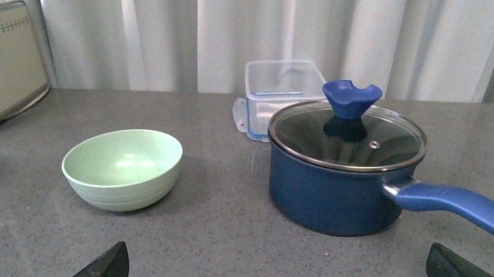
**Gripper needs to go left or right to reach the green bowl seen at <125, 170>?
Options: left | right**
left

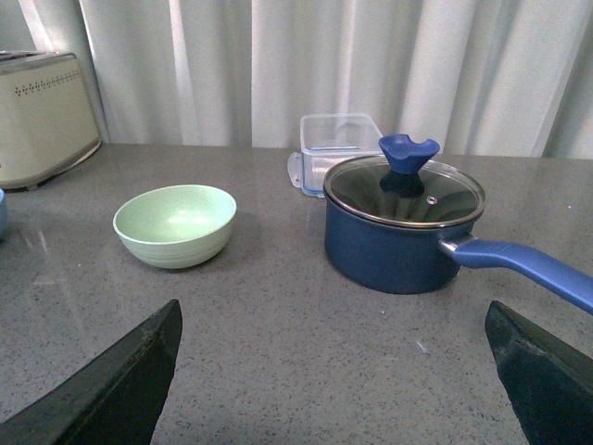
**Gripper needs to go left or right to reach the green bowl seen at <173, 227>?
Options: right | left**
left

